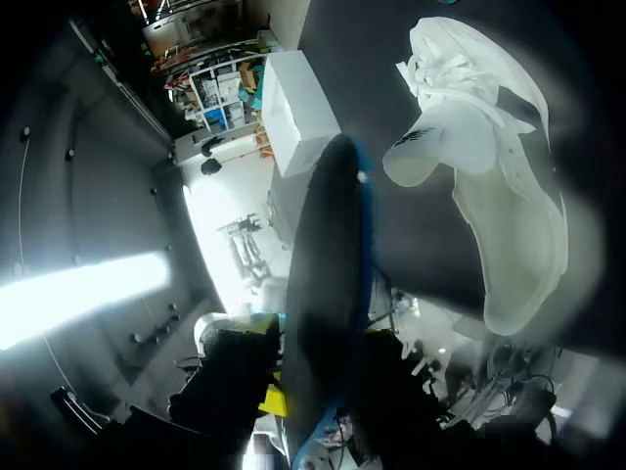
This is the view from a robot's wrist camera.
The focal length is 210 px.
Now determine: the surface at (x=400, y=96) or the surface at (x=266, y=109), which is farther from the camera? surface at (x=266, y=109)
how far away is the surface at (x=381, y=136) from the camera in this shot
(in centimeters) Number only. 30.8
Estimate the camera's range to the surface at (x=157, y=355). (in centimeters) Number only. 189.2
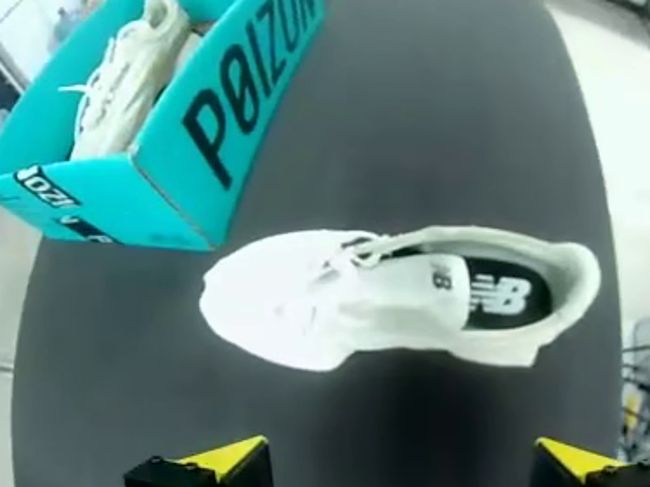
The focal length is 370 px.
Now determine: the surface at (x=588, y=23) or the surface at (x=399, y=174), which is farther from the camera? surface at (x=588, y=23)
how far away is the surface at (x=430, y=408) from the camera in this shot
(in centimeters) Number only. 26.4
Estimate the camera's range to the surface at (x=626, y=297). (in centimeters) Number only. 93.5
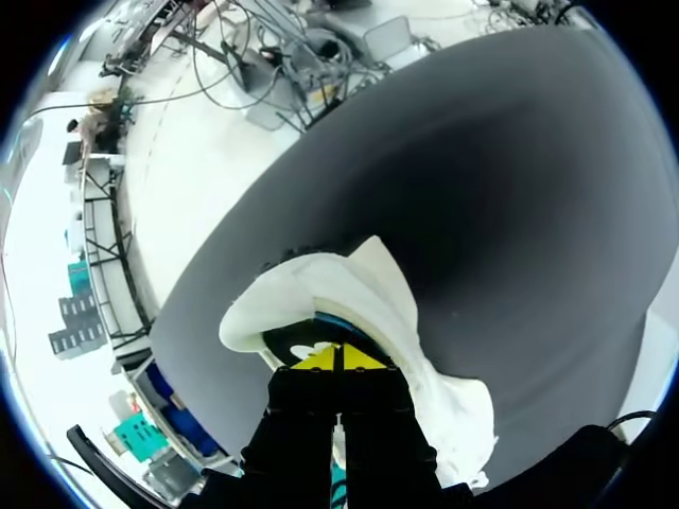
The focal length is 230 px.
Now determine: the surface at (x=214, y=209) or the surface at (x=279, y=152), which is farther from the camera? surface at (x=214, y=209)
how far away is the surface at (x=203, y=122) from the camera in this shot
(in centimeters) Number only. 115.9
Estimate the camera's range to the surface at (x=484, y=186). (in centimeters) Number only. 13.6
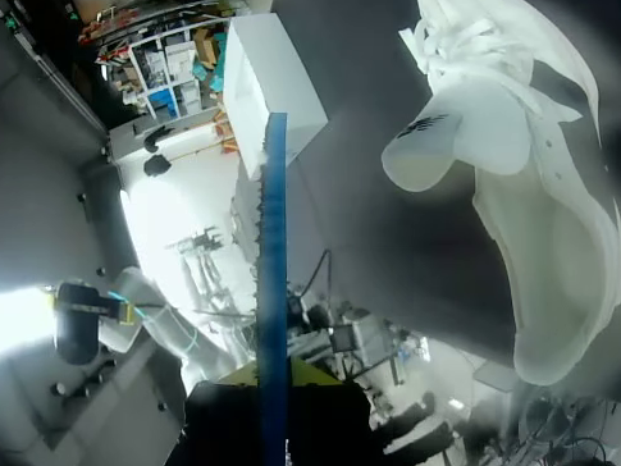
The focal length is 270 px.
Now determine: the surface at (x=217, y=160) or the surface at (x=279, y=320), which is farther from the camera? surface at (x=217, y=160)
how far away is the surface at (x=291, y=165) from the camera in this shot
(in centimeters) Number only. 70.7
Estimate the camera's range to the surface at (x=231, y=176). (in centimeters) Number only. 459.0
